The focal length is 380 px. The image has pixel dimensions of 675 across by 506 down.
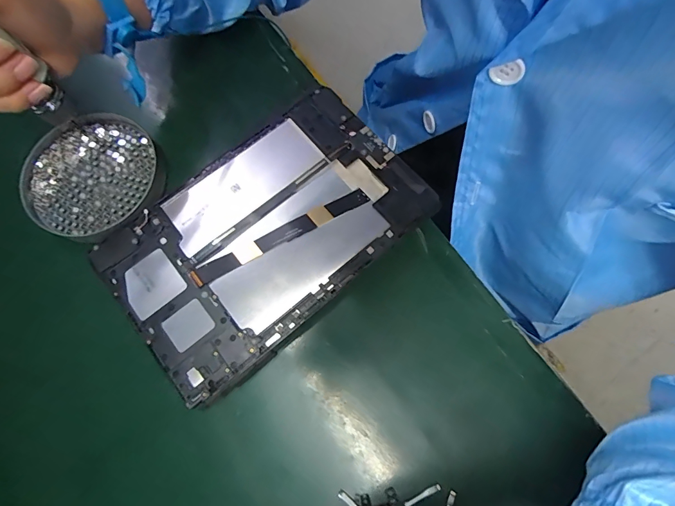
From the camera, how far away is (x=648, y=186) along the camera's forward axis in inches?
7.22

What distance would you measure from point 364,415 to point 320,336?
6.8cm

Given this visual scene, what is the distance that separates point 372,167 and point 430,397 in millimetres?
188

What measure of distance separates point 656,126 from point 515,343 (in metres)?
0.181

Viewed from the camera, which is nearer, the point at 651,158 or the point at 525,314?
the point at 651,158

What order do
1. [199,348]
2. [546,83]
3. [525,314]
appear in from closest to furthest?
[546,83], [199,348], [525,314]

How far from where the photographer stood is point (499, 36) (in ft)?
0.714

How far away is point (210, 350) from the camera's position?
276 mm

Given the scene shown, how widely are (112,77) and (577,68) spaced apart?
1.466 ft

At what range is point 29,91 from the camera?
247 millimetres

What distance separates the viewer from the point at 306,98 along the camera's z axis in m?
0.334

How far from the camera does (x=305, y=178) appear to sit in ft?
1.026

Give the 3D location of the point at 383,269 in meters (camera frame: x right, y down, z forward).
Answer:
(0.038, 0.014, 0.321)

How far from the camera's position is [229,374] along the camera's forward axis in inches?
10.67

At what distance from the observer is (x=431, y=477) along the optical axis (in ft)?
0.901

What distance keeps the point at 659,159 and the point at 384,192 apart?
17.3cm

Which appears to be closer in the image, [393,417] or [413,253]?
[393,417]

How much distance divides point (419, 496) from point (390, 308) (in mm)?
135

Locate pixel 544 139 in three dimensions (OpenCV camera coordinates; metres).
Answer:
(0.125, -0.069, 0.231)

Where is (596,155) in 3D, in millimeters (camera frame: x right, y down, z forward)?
(136, -51, 201)

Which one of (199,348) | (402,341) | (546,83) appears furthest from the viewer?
(402,341)

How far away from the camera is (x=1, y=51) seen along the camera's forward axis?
224mm

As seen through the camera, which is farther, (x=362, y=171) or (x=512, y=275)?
(x=512, y=275)
